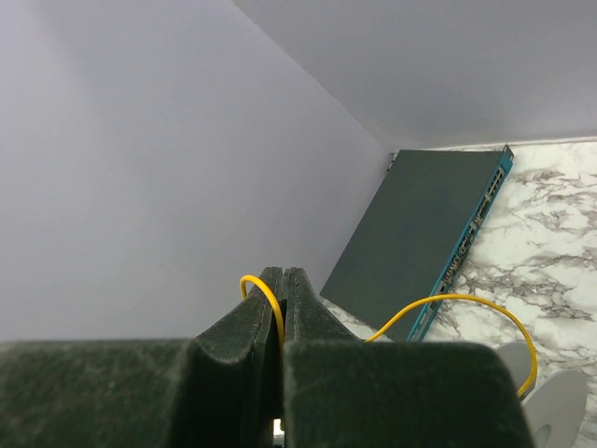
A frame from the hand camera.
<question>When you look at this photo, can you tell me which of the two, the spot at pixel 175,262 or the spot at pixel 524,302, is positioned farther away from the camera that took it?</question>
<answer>spot at pixel 175,262</answer>
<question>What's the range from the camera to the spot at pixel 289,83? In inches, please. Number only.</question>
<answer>35.3</answer>
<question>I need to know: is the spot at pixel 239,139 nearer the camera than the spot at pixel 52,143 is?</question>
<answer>No.</answer>
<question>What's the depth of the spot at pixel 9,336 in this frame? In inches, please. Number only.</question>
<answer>25.5</answer>
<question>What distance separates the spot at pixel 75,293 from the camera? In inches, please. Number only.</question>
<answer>27.4</answer>
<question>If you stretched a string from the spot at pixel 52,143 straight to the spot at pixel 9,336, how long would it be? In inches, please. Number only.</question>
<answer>14.0</answer>
